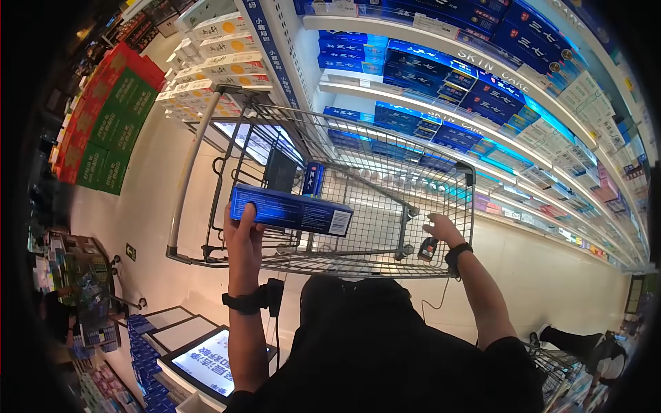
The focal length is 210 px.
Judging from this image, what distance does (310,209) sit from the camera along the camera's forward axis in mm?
335

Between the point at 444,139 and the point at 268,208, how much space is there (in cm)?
67.9

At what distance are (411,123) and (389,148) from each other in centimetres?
25.8

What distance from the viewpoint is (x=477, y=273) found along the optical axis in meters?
0.35

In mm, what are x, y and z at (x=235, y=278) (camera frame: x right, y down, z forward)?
(-167, 102, 296)

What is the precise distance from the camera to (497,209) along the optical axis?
1118 millimetres

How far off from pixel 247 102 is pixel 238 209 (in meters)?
0.39

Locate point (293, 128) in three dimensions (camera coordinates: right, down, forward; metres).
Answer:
(-0.172, -0.310, 0.709)

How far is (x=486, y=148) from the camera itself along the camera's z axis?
0.63m

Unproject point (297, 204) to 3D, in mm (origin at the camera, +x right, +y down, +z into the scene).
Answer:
(-68, -15, 329)

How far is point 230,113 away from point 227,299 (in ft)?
2.25

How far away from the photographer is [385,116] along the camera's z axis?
0.66 meters

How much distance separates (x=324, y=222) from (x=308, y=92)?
0.44 meters

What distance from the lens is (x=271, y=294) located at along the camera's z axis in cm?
33.9

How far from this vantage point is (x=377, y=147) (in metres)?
0.93

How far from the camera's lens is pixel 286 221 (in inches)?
12.97

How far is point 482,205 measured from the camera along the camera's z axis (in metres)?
1.16
